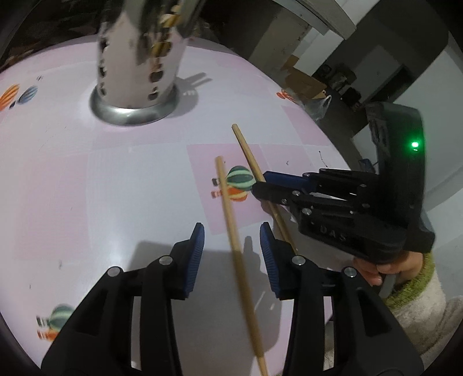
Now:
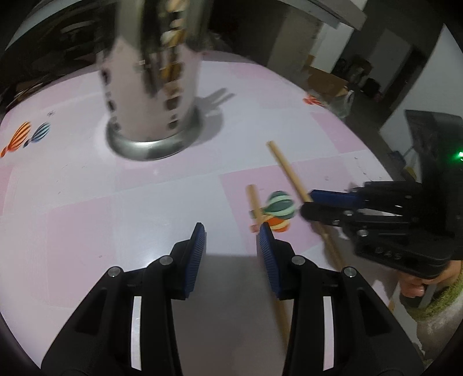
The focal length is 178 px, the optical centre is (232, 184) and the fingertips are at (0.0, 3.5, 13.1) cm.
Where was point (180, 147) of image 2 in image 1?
[155, 118]
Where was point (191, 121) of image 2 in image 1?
[168, 97]
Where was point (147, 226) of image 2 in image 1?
[117, 183]
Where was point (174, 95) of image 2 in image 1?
[159, 69]
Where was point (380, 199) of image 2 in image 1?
[337, 183]
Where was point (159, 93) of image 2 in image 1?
[147, 66]
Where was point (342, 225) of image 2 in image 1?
[290, 204]
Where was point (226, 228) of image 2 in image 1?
[188, 193]
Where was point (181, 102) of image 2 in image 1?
[163, 77]
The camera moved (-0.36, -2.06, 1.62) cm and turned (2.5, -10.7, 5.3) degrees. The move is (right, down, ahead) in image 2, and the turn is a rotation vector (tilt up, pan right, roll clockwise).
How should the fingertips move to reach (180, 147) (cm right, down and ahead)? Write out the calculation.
In image 1: (155, 118)
Lens distortion: too large to triangulate
Depth: about 17.2 cm
Right of the camera: about -5.3 cm
Down from the camera: about -3.7 cm
From the fingertips = (right, down, depth) - fingertips = (-5.3, -3.7, 17.2) - (0.0, 3.5, 13.1) = (-5.3, -7.2, 4.1) cm
Between the fingers? no
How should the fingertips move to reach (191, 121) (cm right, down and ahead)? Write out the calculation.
In image 1: (168, 97)
Lens distortion: too large to triangulate
Depth: about 18.3 cm
Right of the camera: about -4.5 cm
Down from the camera: about -6.9 cm
From the fingertips = (right, down, depth) - fingertips = (-4.5, -6.9, 18.3) - (0.0, 3.5, 13.1) = (-4.5, -10.4, 5.2) cm
Between the fingers? no
